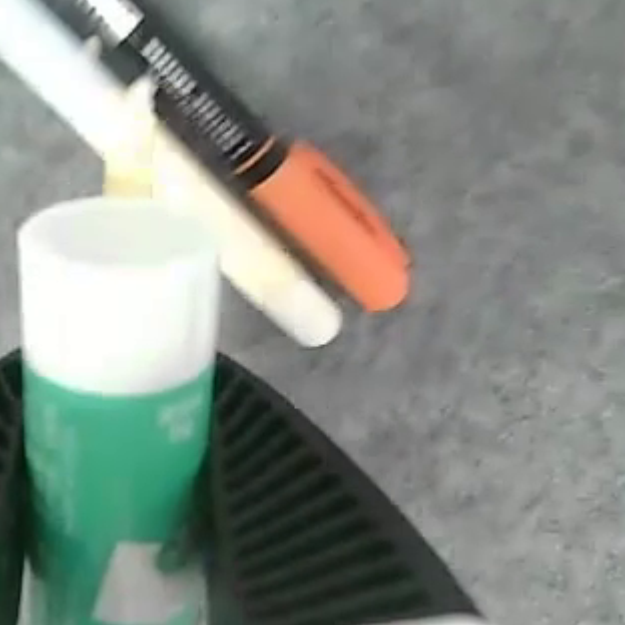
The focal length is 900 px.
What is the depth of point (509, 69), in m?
0.189
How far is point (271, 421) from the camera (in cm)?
11.2
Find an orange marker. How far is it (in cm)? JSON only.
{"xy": [283, 177], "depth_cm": 18.2}
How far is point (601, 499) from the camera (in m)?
0.212
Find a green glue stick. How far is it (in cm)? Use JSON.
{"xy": [119, 275], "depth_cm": 9.2}
